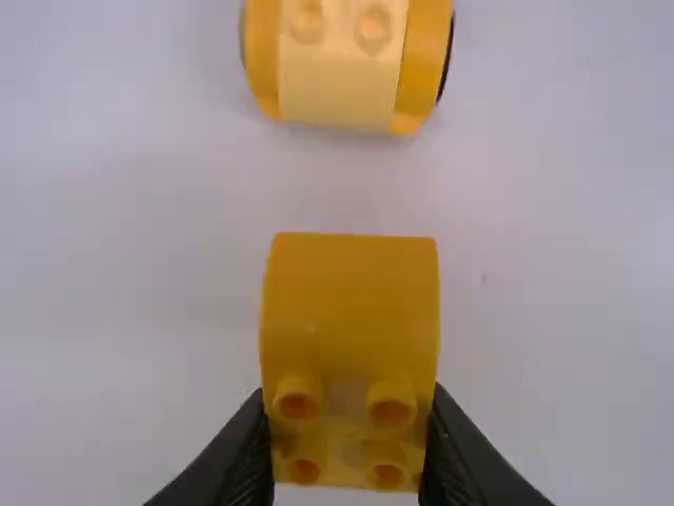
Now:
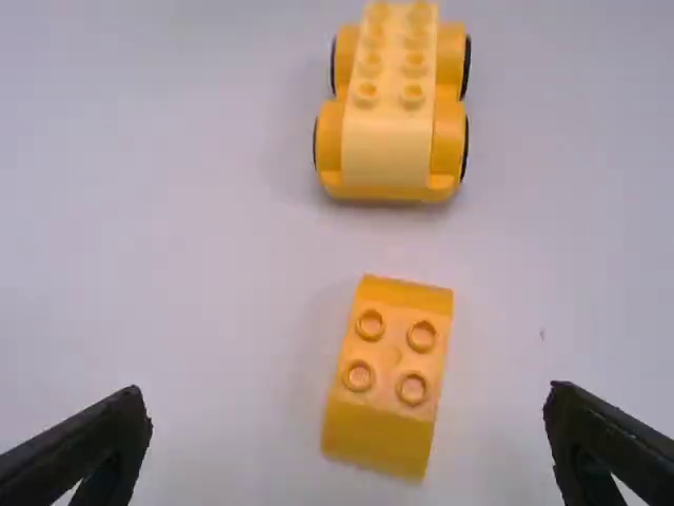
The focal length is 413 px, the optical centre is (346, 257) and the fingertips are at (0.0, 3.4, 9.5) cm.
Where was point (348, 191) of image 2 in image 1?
[288, 119]
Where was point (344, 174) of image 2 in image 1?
[285, 107]
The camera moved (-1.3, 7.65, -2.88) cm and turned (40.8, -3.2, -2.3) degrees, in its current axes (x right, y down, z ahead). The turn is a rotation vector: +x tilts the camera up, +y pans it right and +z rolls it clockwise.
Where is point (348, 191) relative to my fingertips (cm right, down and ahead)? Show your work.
Same point in image 1: (288, 119)
Lens distortion: small
Corrected for the turn = (288, 119) rotated by (-40.8, 3.2, 2.3) degrees = (311, 425)
Shift in y = 425 − 191 = 234 px
Pixels from centre = 425 − 257 = 168 px
Depth = (focal length × move down − pixels from centre × move ahead) ÷ shift = (413 × 7.65 − 168 × (-2.88)) ÷ 234 = (3159.45 − (-483.84)) ÷ 234 = 3643.29 ÷ 234 = 15.6 cm
Right of the camera = (x − centre x) × depth ÷ focal length = (348 − 346) × 15.6 ÷ 413 = 0.1 cm
Down from the camera = (y − centre y) × depth ÷ focal length = (191 − 257) × 15.6 ÷ 413 = -2.5 cm
Offset = (right, down, depth) − fingertips = (0.1, -2.5, 15.6) − (0.0, 3.4, 9.5) = (0.1, -5.9, 6.1) cm
Between the fingers? no
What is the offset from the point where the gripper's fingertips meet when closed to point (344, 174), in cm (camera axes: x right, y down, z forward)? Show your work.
Same point in image 1: (285, 107)
Lens distortion: small
Corrected for the turn = (285, 107) rotated by (-40.8, 3.2, 2.3) degrees = (309, 412)
Shift in y = 412 − 174 = 238 px
Pixels from centre = 412 − 257 = 155 px
Depth = (focal length × move down − pixels from centre × move ahead) ÷ shift = (413 × 7.65 − 155 × (-2.88)) ÷ 238 = (3159.45 − (-446.4)) ÷ 238 = 3605.85 ÷ 238 = 15.2 cm
Right of the camera = (x − centre x) × depth ÷ focal length = (344 − 346) × 15.2 ÷ 413 = -0.1 cm
Down from the camera = (y − centre y) × depth ÷ focal length = (174 − 257) × 15.2 ÷ 413 = -3.1 cm
Offset = (right, down, depth) − fingertips = (-0.1, -3.1, 15.2) − (0.0, 3.4, 9.5) = (-0.1, -6.5, 5.7) cm
Between the fingers? no
